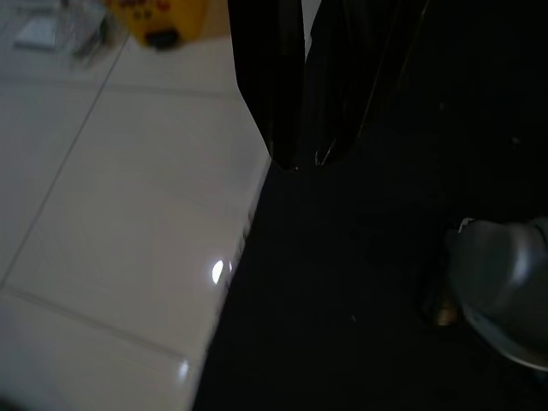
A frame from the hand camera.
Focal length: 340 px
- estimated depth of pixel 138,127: 825 millimetres
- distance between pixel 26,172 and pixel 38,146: 70 millimetres
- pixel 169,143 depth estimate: 803 millimetres
